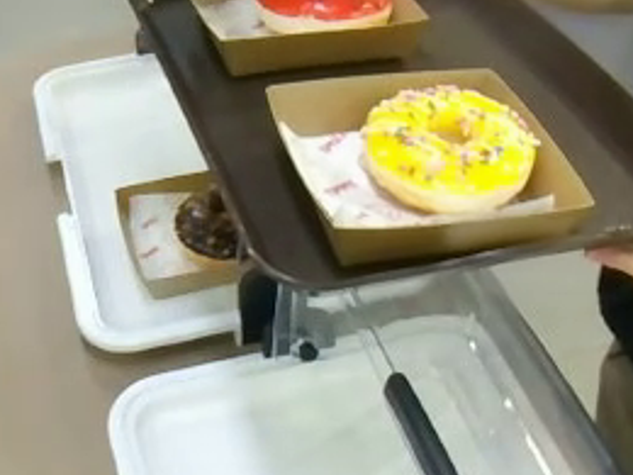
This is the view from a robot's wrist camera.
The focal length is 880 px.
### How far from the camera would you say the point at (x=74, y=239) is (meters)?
0.753 meters.

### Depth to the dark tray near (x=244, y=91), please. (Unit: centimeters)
56.7 centimeters.

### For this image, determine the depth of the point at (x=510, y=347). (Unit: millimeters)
677 millimeters.

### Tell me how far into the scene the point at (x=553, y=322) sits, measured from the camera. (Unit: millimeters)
1925 millimeters.

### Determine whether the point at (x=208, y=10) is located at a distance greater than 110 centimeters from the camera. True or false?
False.

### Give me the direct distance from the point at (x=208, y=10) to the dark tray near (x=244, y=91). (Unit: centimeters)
9.8 centimeters.

